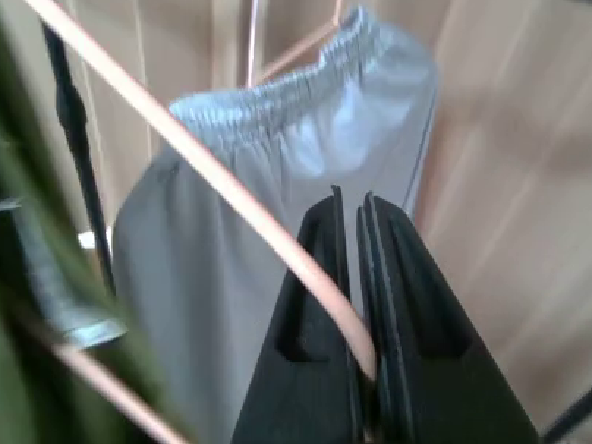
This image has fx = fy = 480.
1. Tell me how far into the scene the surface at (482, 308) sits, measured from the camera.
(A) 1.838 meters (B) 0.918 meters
(B)
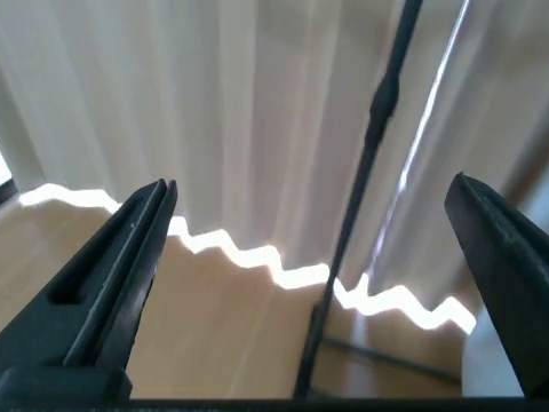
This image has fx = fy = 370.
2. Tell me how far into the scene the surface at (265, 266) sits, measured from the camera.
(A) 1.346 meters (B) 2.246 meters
(A)
